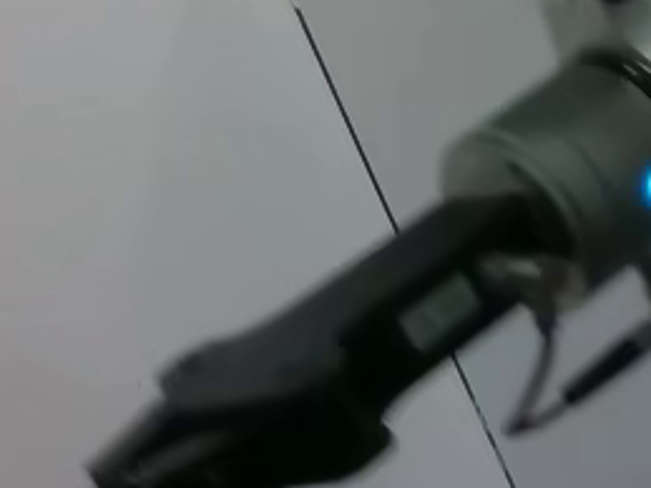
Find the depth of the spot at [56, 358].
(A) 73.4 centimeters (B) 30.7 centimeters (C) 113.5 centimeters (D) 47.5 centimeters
A
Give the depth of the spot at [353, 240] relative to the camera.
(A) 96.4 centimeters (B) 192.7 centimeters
A
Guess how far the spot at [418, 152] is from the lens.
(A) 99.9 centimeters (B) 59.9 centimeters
A
